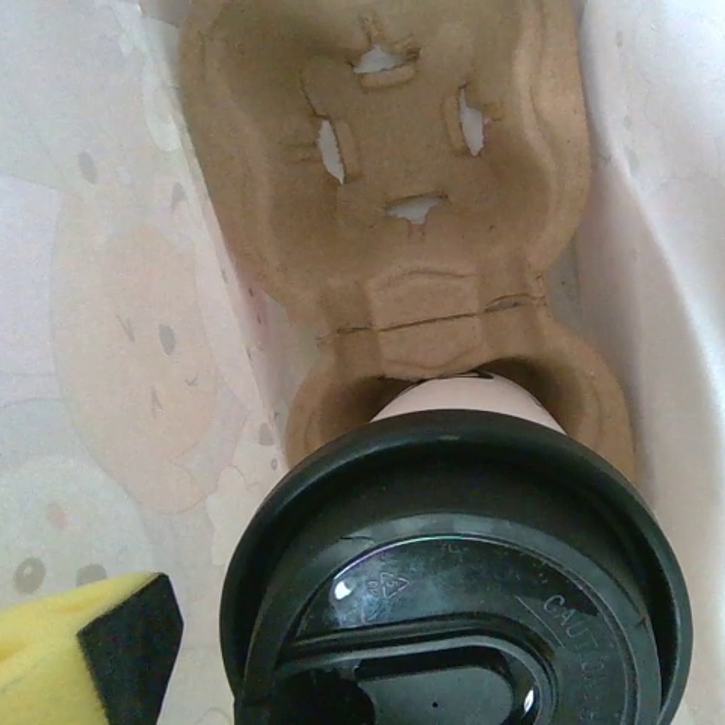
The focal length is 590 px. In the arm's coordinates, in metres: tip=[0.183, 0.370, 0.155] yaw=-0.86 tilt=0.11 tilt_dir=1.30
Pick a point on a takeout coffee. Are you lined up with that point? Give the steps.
Takeout coffee: at (453, 580)
Where the gripper would land: (460, 594)
Error right in the picture ≈ -0.001 m
Error up in the picture ≈ 0.005 m
Picture right, in the arm's axes = (cos(yaw), sin(yaw)) = (cos(-0.86), sin(-0.86)) = (0.652, -0.758)
Picture up, in the arm's axes = (-sin(yaw), cos(yaw)) = (0.758, 0.652)
Move = error right × picture right + error up × picture up = -0.001 × (0.652, -0.758) + 0.005 × (0.758, 0.652) = (0.003, 0.004) m
Target = tip + move = (0.183, 0.370) + (0.003, 0.004) = (0.186, 0.374) m
Distance to move = √(0.003² + 0.004²) = 0.005 m
Lined up (within 0.02 m)? 0.005 < 0.02, so yes
